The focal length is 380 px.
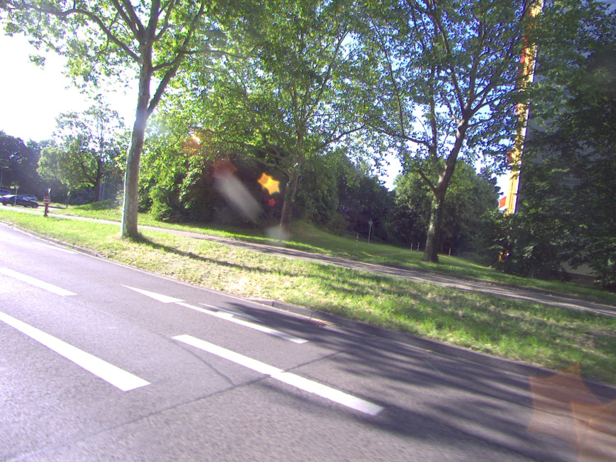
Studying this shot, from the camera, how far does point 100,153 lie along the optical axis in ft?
141

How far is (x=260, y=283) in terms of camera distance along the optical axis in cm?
993

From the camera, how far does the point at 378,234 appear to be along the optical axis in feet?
219

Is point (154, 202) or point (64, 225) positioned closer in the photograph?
point (64, 225)

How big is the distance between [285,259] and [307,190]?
20542 millimetres

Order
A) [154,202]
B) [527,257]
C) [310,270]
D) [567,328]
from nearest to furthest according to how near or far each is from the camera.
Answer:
1. [567,328]
2. [310,270]
3. [527,257]
4. [154,202]

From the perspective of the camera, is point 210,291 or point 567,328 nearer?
point 567,328

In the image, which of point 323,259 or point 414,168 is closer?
point 323,259

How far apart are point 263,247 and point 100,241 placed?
22.4ft

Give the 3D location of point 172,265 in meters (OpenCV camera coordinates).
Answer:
(-4.25, 1.04, 12.09)

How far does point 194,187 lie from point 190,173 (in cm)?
176

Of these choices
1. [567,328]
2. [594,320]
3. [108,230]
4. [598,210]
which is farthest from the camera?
[108,230]

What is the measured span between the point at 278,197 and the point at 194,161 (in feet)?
28.6

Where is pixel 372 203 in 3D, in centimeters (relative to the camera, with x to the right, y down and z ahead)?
(1085, -447, 6361)

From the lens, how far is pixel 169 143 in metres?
26.0

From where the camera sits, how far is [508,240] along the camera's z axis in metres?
17.7

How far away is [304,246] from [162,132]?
10094 mm

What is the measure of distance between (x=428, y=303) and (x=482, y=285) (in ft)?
20.4

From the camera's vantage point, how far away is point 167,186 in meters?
29.8

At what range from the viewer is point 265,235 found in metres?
26.7

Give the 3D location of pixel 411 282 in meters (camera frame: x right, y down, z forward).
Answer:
(3.12, 1.50, 11.29)

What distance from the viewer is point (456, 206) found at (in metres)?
45.5

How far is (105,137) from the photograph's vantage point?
149 ft
